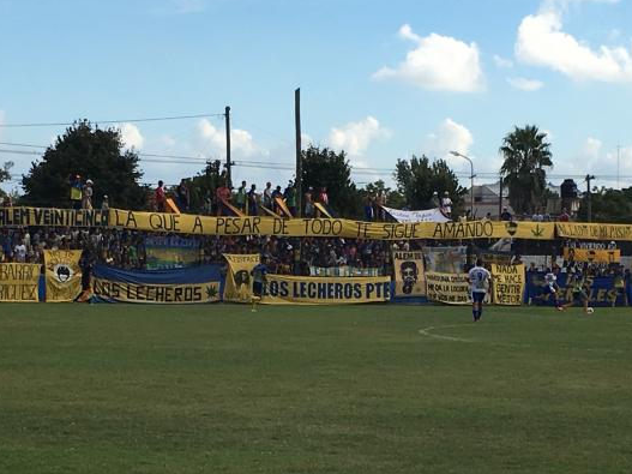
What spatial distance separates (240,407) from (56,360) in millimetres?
5745

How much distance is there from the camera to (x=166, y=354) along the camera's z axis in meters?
18.1

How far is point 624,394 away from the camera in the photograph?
44.5 ft

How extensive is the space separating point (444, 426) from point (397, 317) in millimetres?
20229

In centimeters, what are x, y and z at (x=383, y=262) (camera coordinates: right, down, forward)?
(282, 106, 4337)

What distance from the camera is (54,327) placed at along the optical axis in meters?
24.4

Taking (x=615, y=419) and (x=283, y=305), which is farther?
(x=283, y=305)

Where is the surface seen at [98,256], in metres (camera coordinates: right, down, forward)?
(-8.48, 0.75, 40.36)

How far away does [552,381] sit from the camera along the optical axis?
49.0ft

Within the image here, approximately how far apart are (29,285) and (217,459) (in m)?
30.8

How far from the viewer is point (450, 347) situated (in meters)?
20.3

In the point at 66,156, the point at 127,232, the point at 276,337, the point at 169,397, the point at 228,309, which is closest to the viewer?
the point at 169,397

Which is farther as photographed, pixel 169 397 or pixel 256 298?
pixel 256 298

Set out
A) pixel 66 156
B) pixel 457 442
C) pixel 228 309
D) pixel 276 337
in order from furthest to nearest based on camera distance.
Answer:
pixel 66 156
pixel 228 309
pixel 276 337
pixel 457 442

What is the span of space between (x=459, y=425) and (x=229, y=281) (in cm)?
2912

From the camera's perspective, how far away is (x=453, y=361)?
57.2 feet

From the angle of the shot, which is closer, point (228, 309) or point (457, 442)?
point (457, 442)

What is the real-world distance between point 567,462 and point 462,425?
1.97 meters

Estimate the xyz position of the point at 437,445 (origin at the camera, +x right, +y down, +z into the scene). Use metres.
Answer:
(1.15, 1.98, 9.79)

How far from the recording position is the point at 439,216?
46.7 metres

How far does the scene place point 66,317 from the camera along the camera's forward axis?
93.5 feet

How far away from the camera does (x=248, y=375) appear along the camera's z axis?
15.1 metres

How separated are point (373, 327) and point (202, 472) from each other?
59.4ft
